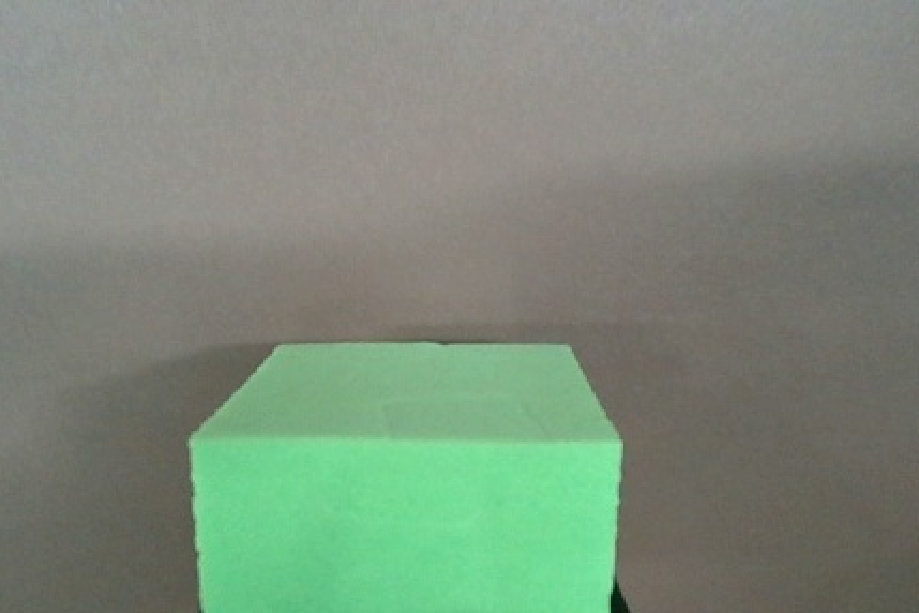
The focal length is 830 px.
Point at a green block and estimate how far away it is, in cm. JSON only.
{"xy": [405, 502], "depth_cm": 11.5}
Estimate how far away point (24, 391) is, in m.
0.195
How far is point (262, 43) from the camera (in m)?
0.178
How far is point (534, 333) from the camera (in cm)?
20.2
